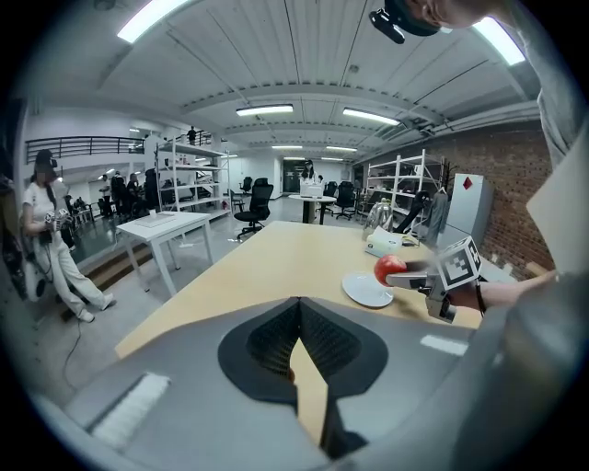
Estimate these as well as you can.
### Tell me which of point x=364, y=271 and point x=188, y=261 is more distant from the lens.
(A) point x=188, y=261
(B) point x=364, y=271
A

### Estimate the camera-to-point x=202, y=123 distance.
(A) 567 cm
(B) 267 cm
B

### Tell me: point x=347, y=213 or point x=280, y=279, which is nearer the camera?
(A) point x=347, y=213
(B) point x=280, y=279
B

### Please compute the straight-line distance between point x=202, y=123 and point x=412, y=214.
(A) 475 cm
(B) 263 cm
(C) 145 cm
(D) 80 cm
A

